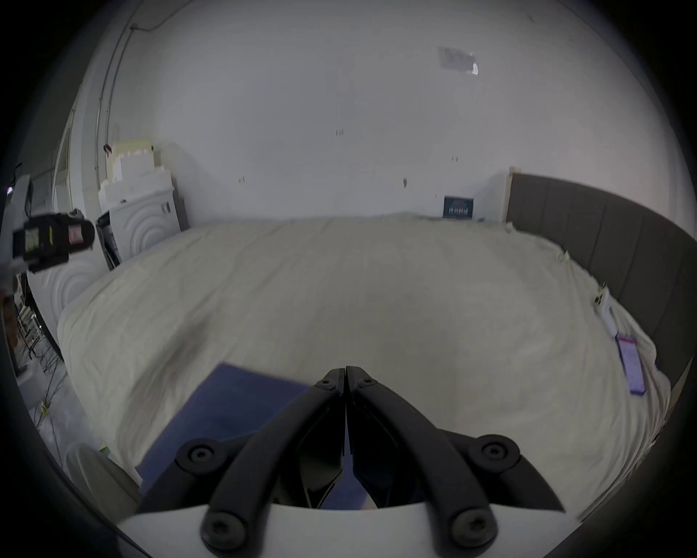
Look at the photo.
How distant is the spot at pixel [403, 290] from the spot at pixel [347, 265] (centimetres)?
15.9 cm

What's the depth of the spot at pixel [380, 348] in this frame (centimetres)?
27.7 cm

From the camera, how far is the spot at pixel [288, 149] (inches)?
38.3 in

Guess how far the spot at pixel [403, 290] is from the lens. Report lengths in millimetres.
393 mm

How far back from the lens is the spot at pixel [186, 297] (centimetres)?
39.2 cm

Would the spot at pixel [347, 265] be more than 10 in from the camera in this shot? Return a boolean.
true

